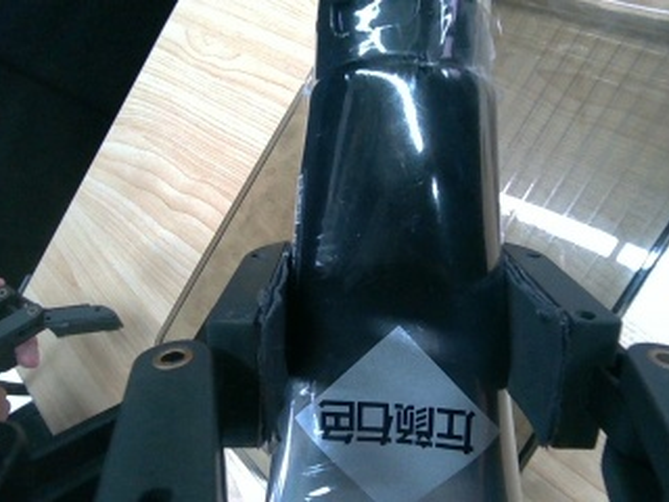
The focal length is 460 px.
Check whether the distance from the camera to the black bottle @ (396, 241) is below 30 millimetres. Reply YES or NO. NO
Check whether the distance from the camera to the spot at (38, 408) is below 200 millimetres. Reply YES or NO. NO
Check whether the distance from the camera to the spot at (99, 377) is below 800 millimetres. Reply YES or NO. YES
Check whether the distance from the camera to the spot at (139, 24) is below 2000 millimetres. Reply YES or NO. YES
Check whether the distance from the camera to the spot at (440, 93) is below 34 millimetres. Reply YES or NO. NO
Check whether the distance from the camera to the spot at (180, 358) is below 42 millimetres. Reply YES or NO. NO
